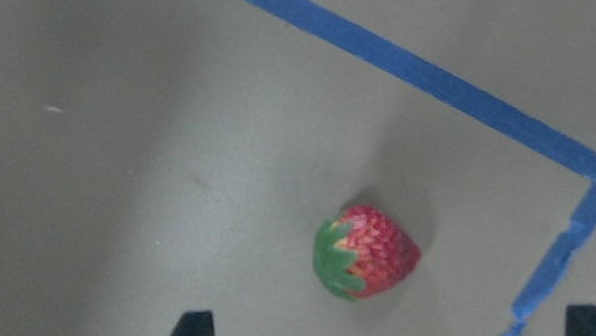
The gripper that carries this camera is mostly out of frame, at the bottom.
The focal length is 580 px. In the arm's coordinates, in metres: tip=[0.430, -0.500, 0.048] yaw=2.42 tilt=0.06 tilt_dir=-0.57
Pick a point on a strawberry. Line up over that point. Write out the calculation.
Strawberry: pixel (363, 254)
Spot straight below the gripper: (385, 286)
Gap right in the image ≈ -0.007 m
Gap up in the image ≈ 0.011 m
Image right, in the arm's axes = (cos(yaw), sin(yaw)) = (cos(2.42), sin(2.42)) = (-0.751, 0.661)
Image up, in the arm's axes = (-sin(yaw), cos(yaw)) = (-0.661, -0.751)
Move = gap right × image right + gap up × image up = -0.007 × (-0.751, 0.661) + 0.011 × (-0.661, -0.751) = (-0.002, -0.013) m
Goal = tip + move = (0.430, -0.500) + (-0.002, -0.013) = (0.428, -0.513) m
Distance to move = √((-0.002)² + (-0.013)²) = 0.013 m
Lined up to begin with (within 0.02 m)? 0.013 < 0.02, so yes
